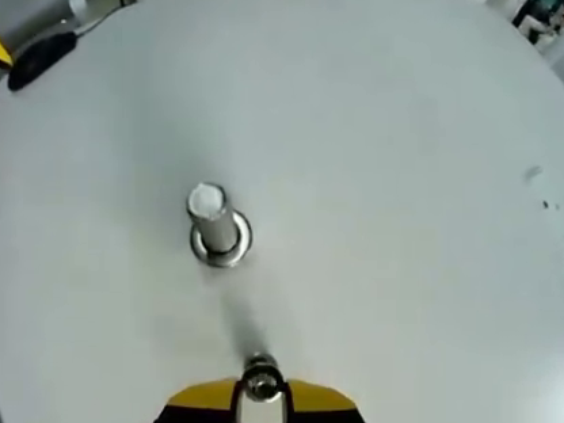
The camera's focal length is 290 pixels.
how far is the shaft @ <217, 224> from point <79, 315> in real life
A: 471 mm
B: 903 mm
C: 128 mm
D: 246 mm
C
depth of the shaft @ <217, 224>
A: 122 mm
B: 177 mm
A
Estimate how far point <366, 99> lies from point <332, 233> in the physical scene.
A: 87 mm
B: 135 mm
B
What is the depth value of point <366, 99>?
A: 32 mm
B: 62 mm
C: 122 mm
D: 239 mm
D
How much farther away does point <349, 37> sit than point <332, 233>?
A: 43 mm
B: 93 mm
B
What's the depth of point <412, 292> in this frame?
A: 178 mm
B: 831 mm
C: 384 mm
A
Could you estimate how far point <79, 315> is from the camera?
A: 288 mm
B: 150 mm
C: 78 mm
B
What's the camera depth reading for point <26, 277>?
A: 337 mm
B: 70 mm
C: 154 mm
C
